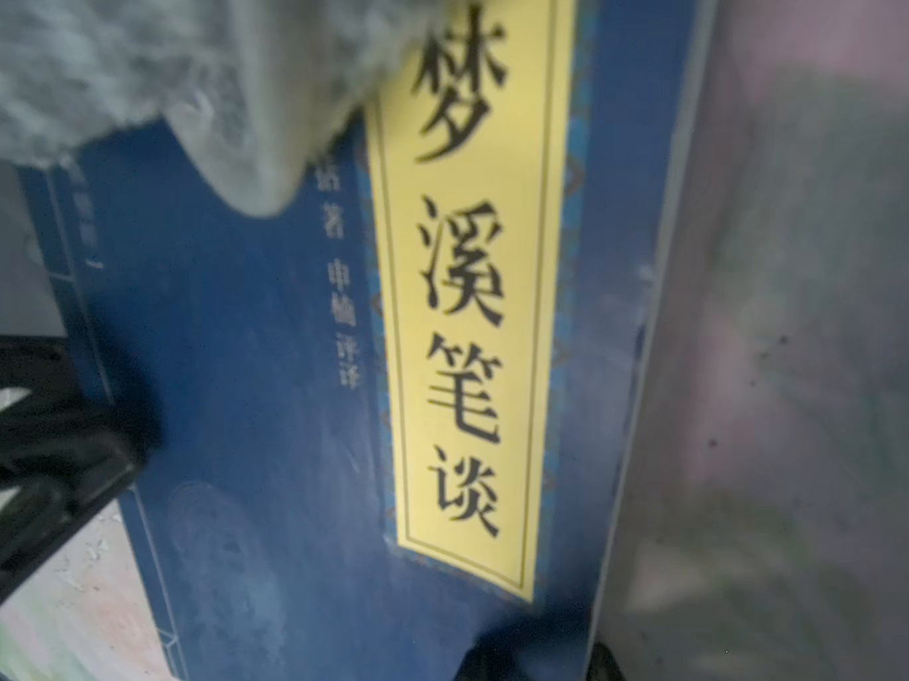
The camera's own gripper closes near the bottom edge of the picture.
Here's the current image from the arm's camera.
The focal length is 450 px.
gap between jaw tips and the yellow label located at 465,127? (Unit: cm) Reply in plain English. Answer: Measured at the fingertips, my distance to the yellow label located at 465,127 is 9.2 centimetres.
